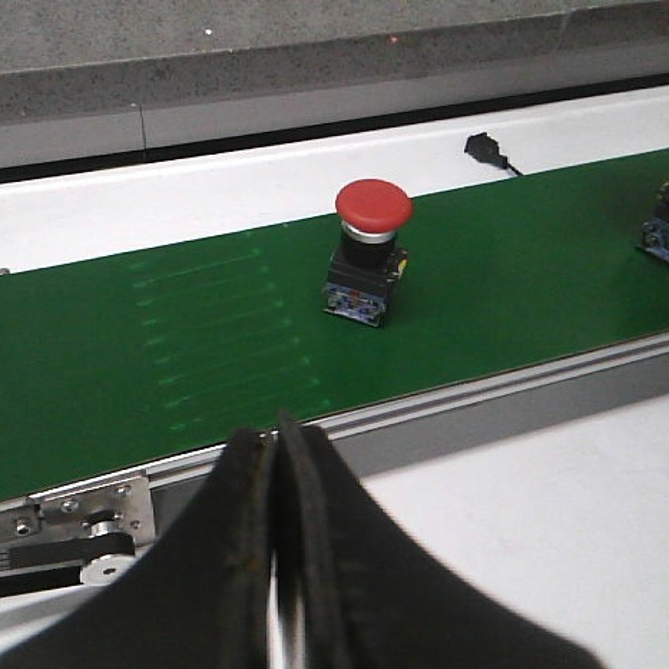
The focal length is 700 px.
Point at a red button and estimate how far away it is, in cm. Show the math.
Location: (374, 207)
Edge pixels: (335, 206), (411, 206)
Size in the image = 411 - 335 = 76 px
Actual size ≈ 3.6 cm
Distance = focal length * actual size / size in the image = 700 * 3.6 / 76 = 33.2 cm
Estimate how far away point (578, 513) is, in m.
0.394
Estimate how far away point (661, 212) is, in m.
0.412
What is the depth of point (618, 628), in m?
0.352
